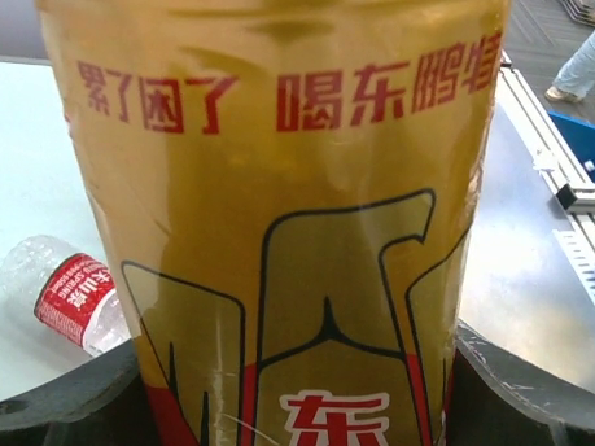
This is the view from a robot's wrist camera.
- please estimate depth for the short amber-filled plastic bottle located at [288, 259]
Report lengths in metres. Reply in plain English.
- 0.07 m, roughly.
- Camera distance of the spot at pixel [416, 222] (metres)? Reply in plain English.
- About 0.07 m.
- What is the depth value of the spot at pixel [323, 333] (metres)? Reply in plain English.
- The depth is 0.07 m.
